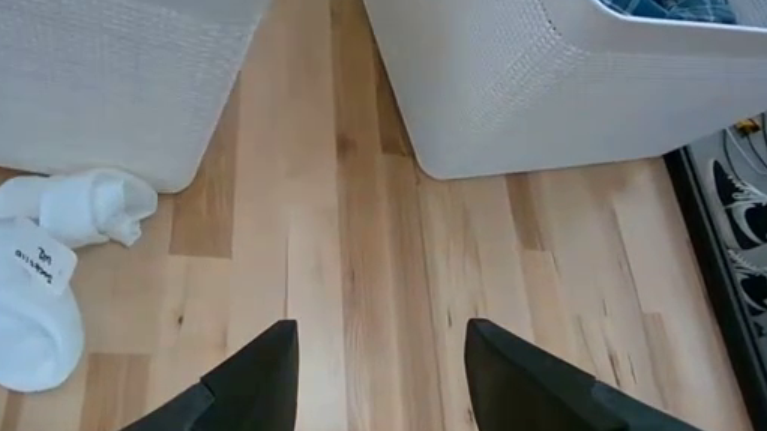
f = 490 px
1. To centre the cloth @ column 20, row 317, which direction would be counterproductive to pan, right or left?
right
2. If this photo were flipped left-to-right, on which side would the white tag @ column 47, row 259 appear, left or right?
right
